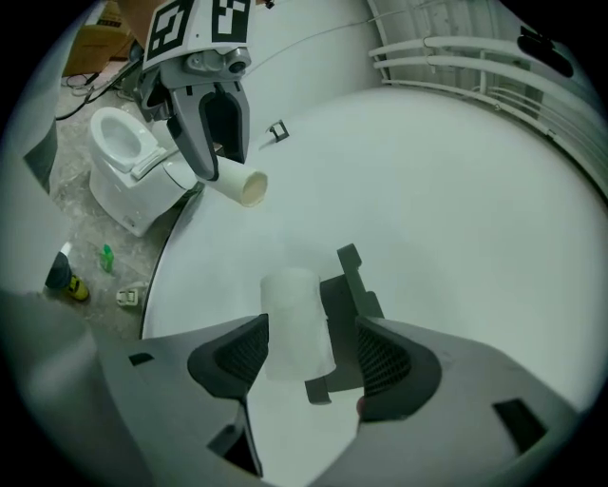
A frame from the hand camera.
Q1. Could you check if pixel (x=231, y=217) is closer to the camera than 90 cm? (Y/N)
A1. Y.

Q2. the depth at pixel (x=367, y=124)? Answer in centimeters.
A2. Around 55.4 cm.

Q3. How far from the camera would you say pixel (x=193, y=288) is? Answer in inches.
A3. Around 15.1 in.

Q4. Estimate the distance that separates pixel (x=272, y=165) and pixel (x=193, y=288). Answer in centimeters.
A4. Around 62.2 cm.

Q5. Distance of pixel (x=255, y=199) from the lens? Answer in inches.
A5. Around 6.3 in.

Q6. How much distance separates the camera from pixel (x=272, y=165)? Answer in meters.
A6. Around 0.641 m.

